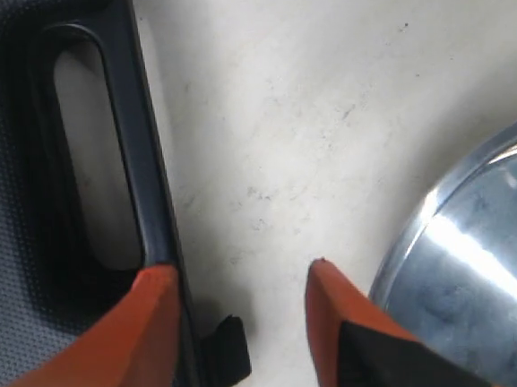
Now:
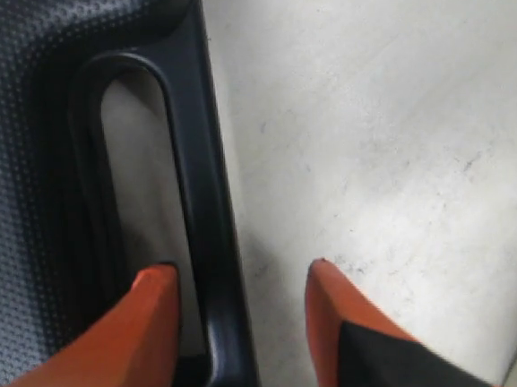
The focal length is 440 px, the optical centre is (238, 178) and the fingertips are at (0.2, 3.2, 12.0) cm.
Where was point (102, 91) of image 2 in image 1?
[52, 57]
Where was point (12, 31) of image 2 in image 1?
out of view
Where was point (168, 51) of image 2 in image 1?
[103, 23]
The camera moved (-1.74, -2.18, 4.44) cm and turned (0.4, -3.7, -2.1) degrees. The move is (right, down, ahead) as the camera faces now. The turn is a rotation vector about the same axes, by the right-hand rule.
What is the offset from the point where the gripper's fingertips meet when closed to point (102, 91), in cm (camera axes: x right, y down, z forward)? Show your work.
In image 1: (52, 57)
Lens distortion: small
Corrected for the turn = (52, 57) rotated by (-0.4, 3.7, 2.1) degrees = (89, 57)
Shift in y = 57 − 91 = -34 px
Pixels from centre = 57 − 178 = -121 px
Depth = (focal length × move down − pixels from centre × move ahead) / shift = (440 × (-2.18) − (-121) × 4.44) / (-34) = (-959.2 − (-537.24)) / (-34) = -421.96 / (-34) = 12.4 cm
Right of the camera = (x − centre x) × depth / focal length = (102 − 238) × 12.4 / 440 = -3.8 cm
Down from the camera = (y − centre y) × depth / focal length = (91 − 178) × 12.4 / 440 = -2.5 cm
Offset = (right, down, depth) − fingertips = (-3.8, -2.5, 12.4) − (0.2, 3.2, 12.0) = (-4.0, -5.7, 0.4) cm
Would closing now pinch that exact spot? no
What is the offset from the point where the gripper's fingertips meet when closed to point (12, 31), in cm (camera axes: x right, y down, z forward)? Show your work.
In image 1: out of view, so can't triangulate
Estimated depth ≈ 10.1 cm
Right of the camera = (x − centre x) × depth / focal length = (12 − 238) × 10.1 / 440 = -5.2 cm
Down from the camera = (y − centre y) × depth / focal length = (31 − 178) × 10.1 / 440 = -3.4 cm
Offset = (right, down, depth) − fingertips = (-5.2, -3.4, 10.1) − (0.2, 3.2, 12.0) = (-5.4, -6.6, -1.9) cm
Would closing now pinch that exact spot? no
